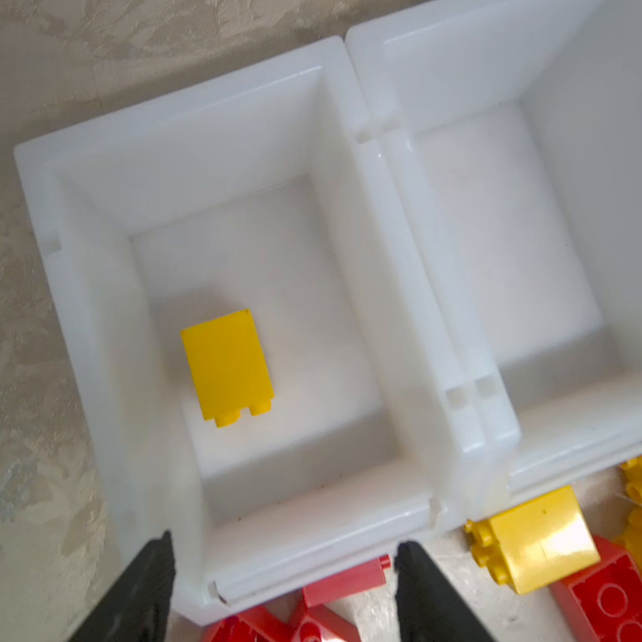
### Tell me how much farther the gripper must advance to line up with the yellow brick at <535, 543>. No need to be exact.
Roughly 0.06 m.

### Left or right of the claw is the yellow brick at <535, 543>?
Right.

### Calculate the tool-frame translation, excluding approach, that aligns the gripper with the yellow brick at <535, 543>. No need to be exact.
Right by 0.10 m, then down by 0.07 m.

